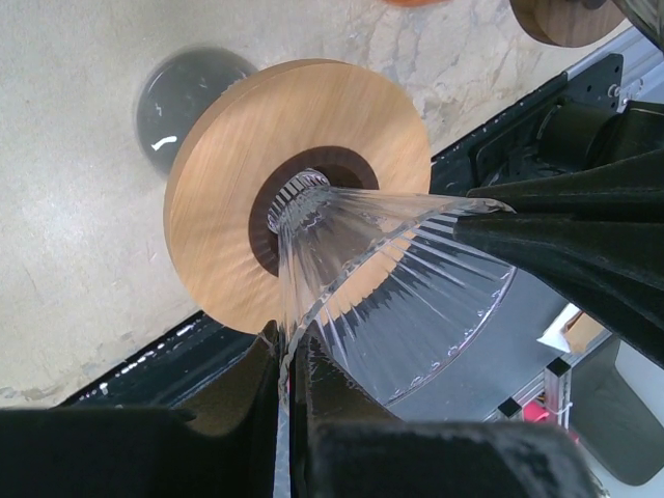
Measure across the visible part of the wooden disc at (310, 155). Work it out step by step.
Real size ≈ 10.9 cm
Opposite edges: (176, 271), (393, 84)
Apparent size = √((393 − 176)² + (271 − 84)²) = 286 px
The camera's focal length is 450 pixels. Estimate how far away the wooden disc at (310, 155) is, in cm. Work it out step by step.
Distance from the camera = focal length × real size ÷ apparent size = 450 × 10.9 ÷ 286 = 17.2 cm
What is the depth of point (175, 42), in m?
0.255
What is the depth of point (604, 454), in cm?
206.3
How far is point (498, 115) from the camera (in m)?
0.416
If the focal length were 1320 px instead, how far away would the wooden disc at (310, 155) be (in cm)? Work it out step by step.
Distance from the camera = focal length × real size ÷ apparent size = 1320 × 10.9 ÷ 286 = 50.3 cm
